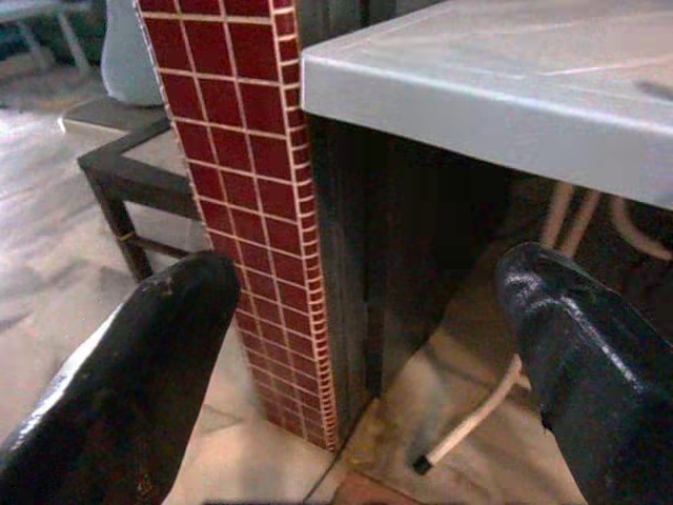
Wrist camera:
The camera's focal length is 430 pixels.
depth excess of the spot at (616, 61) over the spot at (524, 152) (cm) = 4.4
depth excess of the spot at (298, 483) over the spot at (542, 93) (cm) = 55.5
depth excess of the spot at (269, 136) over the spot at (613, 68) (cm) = 10.9
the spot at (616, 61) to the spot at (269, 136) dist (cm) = 28.1
